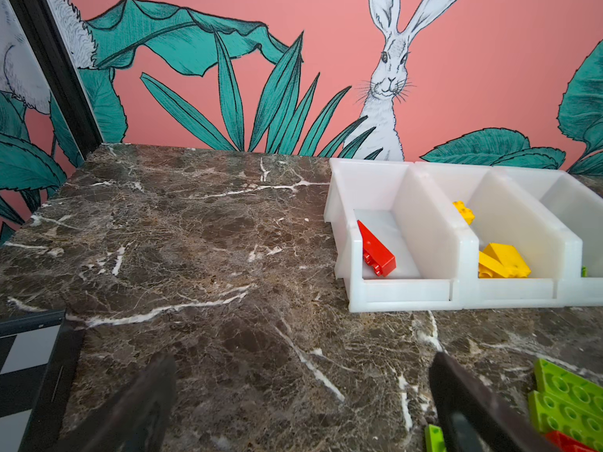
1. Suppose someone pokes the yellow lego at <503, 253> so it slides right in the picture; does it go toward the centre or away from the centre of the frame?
away from the centre
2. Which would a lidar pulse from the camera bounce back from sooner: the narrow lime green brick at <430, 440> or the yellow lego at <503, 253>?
the narrow lime green brick
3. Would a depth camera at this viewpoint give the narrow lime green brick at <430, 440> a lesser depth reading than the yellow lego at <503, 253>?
yes
